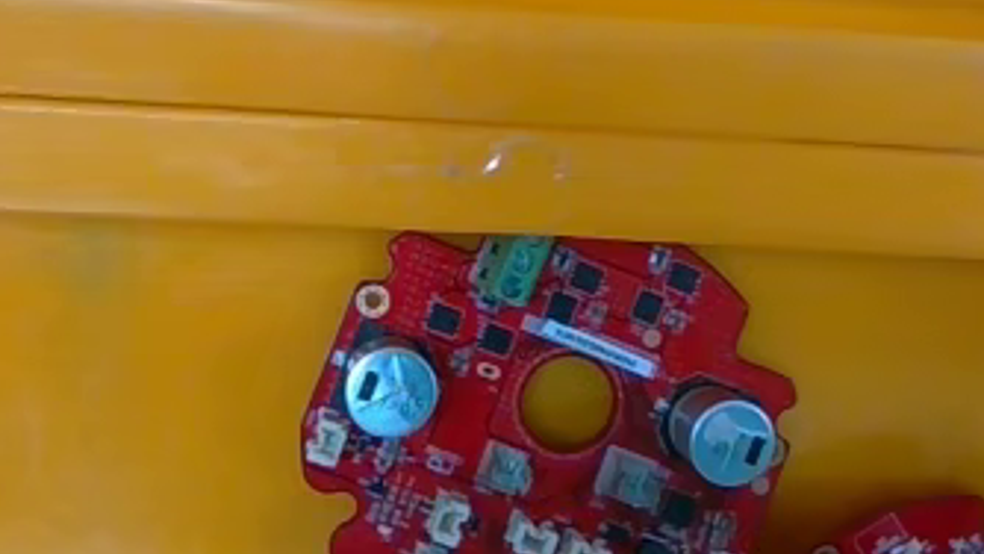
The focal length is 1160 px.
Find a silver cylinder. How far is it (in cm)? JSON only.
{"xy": [723, 437], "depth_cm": 21.0}
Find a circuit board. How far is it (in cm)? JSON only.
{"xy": [472, 537], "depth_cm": 22.1}
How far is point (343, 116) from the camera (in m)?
0.152
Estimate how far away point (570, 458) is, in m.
0.224
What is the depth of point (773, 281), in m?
0.229
